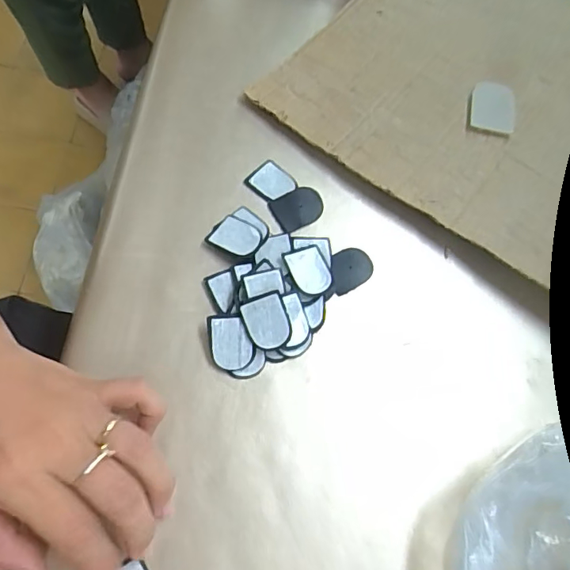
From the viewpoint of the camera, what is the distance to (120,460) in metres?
0.224

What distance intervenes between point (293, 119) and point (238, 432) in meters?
0.225

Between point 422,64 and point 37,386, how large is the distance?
1.172 feet

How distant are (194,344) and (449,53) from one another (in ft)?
1.019

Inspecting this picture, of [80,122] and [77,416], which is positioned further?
[80,122]

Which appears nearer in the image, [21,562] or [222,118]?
[21,562]

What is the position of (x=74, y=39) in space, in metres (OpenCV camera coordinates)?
(-0.422, -0.492, 0.959)

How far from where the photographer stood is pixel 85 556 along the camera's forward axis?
20.9 centimetres

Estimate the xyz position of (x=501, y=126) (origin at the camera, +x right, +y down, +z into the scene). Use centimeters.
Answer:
(16.4, -12.0, 36.2)

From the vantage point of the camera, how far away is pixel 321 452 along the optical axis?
278 mm

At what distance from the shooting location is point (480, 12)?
1.347ft

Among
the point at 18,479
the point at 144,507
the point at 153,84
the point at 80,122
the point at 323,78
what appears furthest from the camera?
the point at 80,122

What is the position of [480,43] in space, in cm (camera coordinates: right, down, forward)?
(16.0, -19.7, 39.1)

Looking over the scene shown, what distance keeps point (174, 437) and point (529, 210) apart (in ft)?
0.902

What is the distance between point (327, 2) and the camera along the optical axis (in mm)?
415

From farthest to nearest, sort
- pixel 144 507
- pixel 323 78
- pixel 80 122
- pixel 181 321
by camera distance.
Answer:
pixel 80 122
pixel 323 78
pixel 181 321
pixel 144 507

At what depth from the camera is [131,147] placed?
0.331 metres

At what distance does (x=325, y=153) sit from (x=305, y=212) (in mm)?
49

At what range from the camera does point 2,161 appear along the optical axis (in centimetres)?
113.5

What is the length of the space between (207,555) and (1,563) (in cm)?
9.4

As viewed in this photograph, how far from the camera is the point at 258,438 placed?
0.274 meters

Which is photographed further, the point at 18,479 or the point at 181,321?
the point at 181,321

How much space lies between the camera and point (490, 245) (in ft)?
1.037
